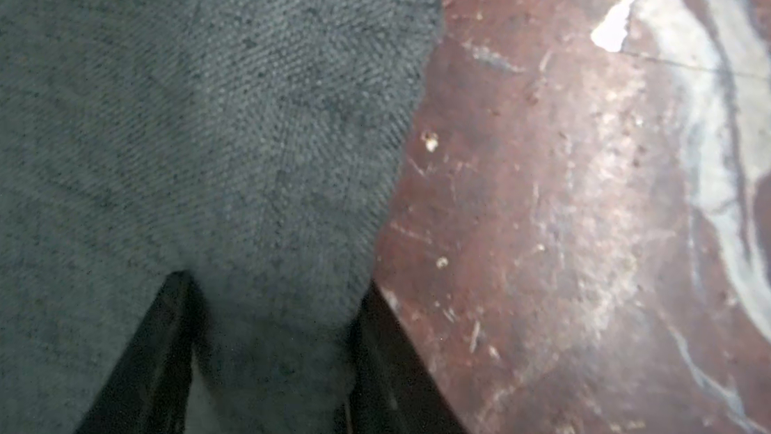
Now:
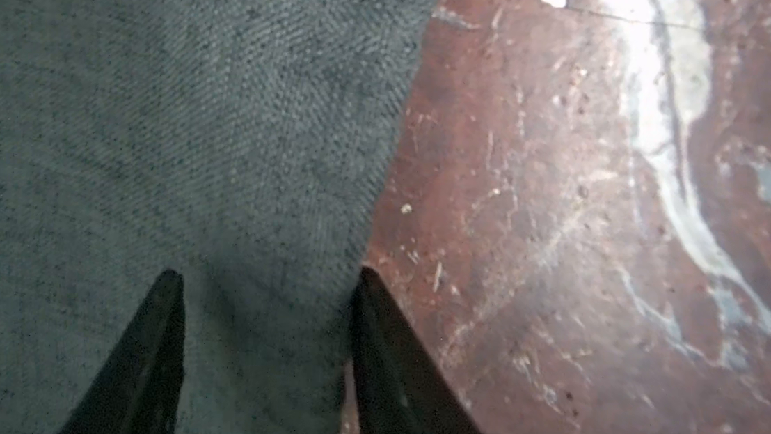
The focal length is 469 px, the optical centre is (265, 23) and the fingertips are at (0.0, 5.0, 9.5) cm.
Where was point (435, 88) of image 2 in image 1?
[475, 134]
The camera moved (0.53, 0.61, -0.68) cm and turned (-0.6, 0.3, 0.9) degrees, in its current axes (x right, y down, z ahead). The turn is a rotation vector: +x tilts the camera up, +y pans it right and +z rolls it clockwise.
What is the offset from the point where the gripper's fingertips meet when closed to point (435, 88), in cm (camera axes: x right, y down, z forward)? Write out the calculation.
Same point in image 1: (475, 134)
Lens distortion: small
With the camera's turn undone = (475, 134) rotated by (0.6, -0.3, -0.9) degrees = (473, 125)
Parallax in x = 473 - 435 = 38 px
Pixels from centre = 473 - 265 = 208 px
Depth = (focal length * move right - pixels from centre * move ahead) / parallax = (469 * 0.53 - 208 * (-0.68)) / 38 = (248.57 - (-141.44)) / 38 = 390.01 / 38 = 10.3 cm
Right of the camera = (x - centre x) * depth / focal length = (435 - 265) * 10.3 / 469 = 3.7 cm
Down from the camera = (y - centre y) * depth / focal length = (88 - 23) * 10.3 / 469 = 1.4 cm
From the fingertips = (right, down, depth) - fingertips = (3.7, 1.4, 10.3) - (0.0, 5.0, 9.5) = (3.7, -3.6, 0.8) cm
If I closed now, would that point be between the fingertips? no
